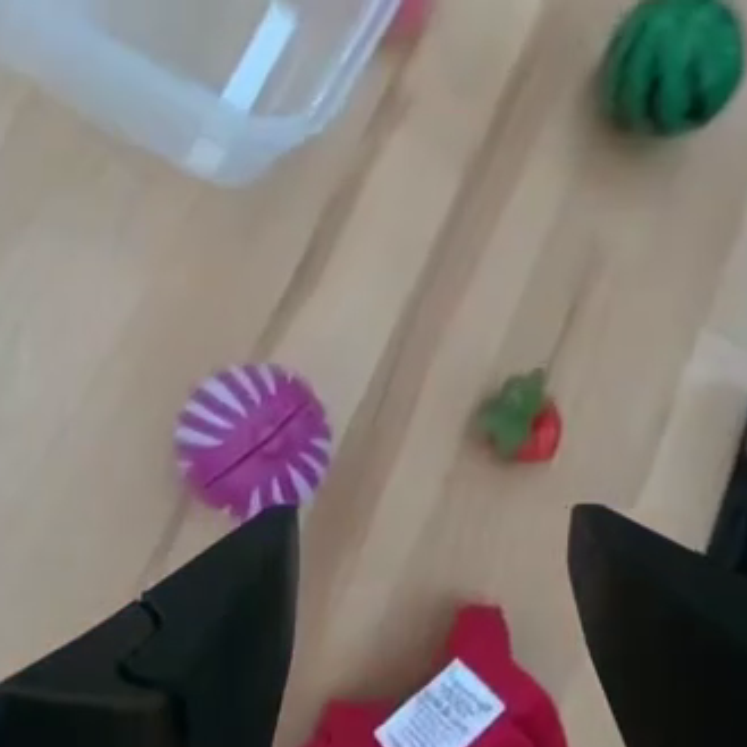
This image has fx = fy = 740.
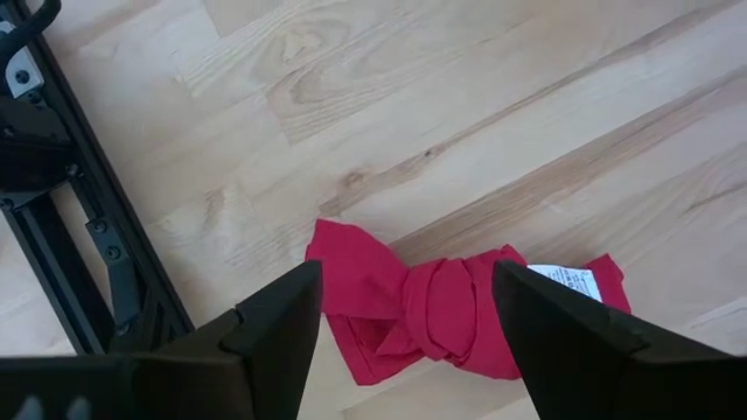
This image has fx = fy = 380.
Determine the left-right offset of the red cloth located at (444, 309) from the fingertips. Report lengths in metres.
Right by 0.029m.
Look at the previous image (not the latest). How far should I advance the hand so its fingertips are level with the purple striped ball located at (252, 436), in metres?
0.138m.
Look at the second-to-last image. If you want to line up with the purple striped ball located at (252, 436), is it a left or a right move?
Left.
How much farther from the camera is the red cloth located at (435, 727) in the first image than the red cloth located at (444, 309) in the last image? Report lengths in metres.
0.036m.
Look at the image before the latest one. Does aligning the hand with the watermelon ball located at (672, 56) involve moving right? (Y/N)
Y.
